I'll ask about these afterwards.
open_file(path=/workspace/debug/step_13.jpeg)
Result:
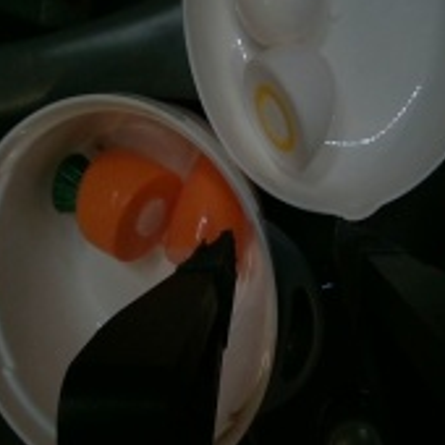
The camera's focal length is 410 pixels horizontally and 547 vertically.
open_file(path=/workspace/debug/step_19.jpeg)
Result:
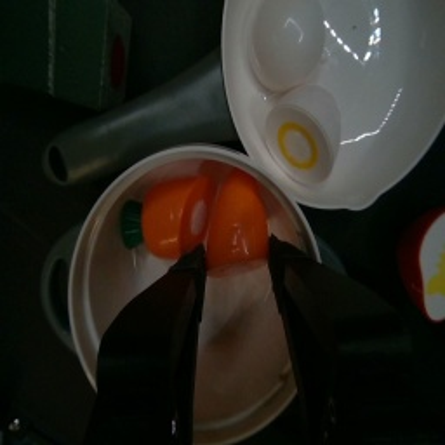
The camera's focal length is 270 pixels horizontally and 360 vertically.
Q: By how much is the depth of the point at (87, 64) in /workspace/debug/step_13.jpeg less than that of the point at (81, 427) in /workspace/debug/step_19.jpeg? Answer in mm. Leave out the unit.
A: 38
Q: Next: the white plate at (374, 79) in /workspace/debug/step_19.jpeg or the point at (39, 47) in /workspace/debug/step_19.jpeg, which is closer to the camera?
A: point at (39, 47) in /workspace/debug/step_19.jpeg
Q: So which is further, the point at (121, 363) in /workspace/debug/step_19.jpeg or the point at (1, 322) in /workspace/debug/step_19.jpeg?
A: point at (1, 322) in /workspace/debug/step_19.jpeg
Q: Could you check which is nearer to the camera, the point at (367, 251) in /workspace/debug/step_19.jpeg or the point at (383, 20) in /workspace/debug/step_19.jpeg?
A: point at (383, 20) in /workspace/debug/step_19.jpeg
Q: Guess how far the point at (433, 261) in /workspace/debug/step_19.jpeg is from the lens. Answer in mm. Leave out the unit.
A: 161
